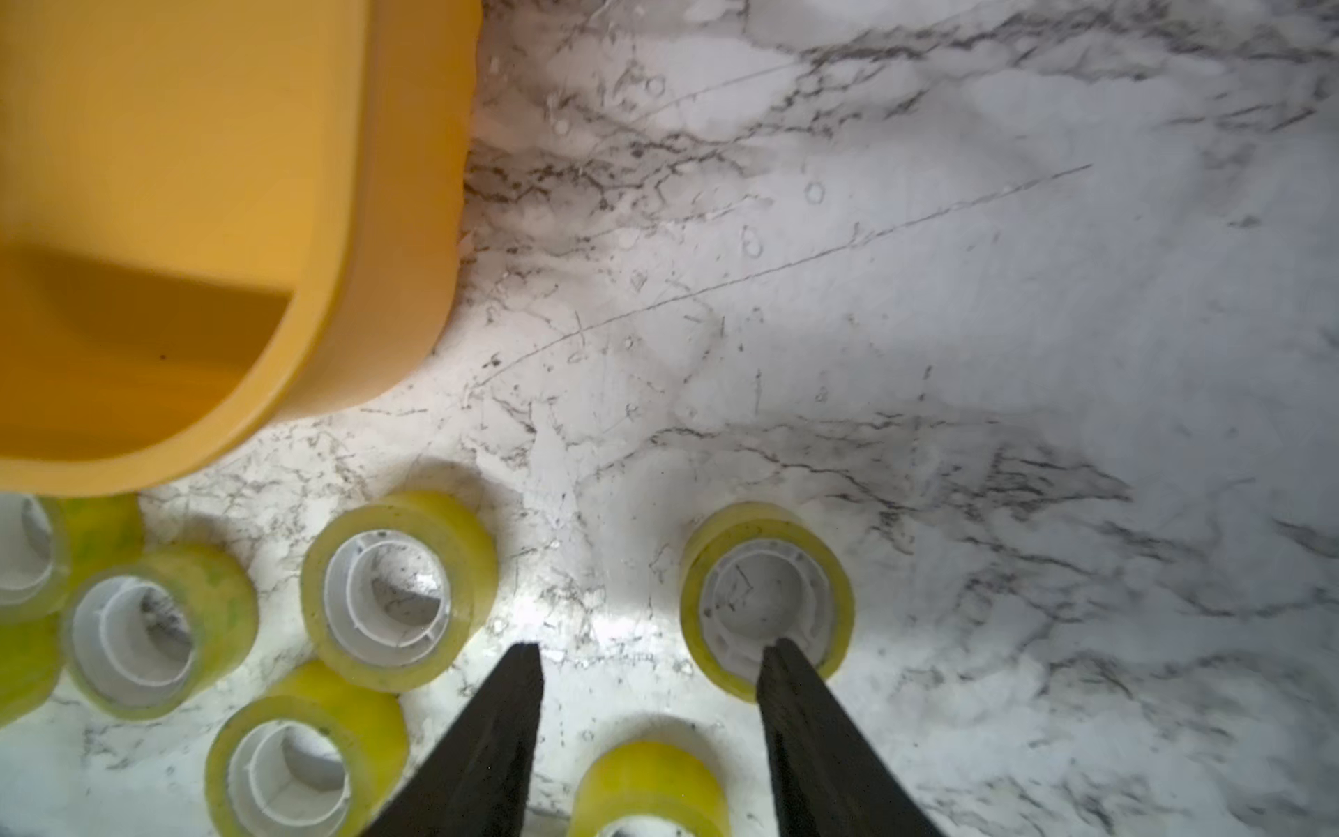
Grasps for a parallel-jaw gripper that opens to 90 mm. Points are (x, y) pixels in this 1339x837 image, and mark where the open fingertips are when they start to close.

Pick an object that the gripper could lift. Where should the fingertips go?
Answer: [[292, 552], [540, 601]]

